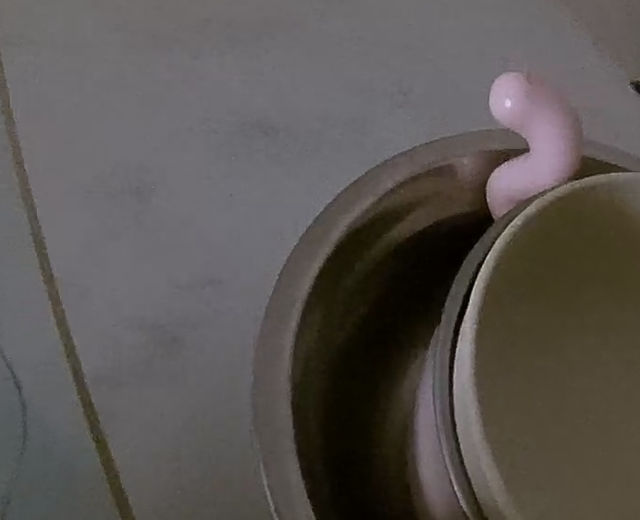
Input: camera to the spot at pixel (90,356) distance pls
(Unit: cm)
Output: ~22.2 cm.
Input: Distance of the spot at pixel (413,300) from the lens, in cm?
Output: ~17.1 cm.
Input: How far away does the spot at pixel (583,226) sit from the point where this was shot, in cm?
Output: ~15.0 cm.
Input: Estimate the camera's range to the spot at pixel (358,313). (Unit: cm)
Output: ~16.5 cm.
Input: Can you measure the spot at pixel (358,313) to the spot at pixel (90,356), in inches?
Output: ~4.1 in.
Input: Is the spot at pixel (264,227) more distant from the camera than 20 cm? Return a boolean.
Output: True
